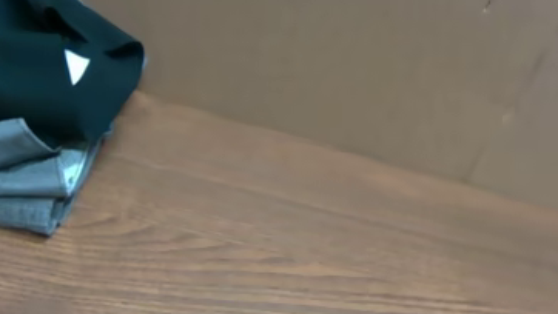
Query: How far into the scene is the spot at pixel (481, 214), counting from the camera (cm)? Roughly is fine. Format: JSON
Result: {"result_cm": 62}
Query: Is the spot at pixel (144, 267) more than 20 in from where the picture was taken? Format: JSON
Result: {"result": false}
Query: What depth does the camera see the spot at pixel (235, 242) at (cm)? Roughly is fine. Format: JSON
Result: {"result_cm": 40}
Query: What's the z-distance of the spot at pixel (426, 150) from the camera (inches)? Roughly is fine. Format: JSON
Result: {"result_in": 26}
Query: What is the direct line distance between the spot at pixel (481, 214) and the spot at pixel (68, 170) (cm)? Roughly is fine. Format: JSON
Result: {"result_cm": 48}
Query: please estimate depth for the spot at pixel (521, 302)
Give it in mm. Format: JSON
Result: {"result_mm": 468}
